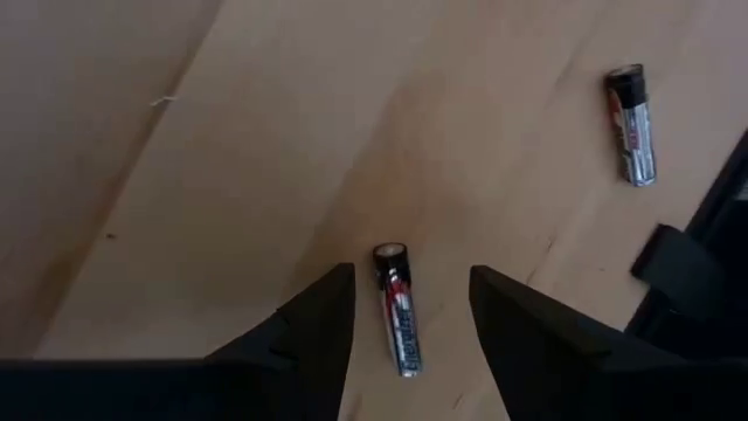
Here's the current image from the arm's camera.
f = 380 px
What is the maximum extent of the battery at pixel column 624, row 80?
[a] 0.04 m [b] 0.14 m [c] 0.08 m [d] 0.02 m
a
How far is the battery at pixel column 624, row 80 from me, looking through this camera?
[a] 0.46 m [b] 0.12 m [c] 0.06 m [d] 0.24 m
b
